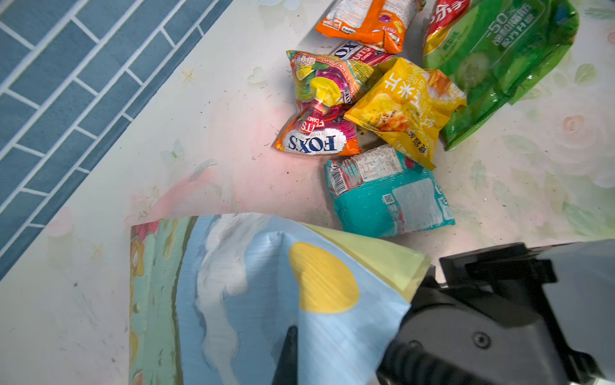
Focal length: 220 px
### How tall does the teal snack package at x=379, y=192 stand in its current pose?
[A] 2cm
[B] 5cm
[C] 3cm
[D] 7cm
B

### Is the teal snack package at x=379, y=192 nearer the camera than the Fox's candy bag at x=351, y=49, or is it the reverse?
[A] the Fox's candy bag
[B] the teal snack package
B

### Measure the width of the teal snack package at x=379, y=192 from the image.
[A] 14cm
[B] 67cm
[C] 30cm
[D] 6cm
A

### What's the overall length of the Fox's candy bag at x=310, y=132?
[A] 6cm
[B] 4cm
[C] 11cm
C

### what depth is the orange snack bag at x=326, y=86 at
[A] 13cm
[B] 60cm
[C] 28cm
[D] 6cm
C

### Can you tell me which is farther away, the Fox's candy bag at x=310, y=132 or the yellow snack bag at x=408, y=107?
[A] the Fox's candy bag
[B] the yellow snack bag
A

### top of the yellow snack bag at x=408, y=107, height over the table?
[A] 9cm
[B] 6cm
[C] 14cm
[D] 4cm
A

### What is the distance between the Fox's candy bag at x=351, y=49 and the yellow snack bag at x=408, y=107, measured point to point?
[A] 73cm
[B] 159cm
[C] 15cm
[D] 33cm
C

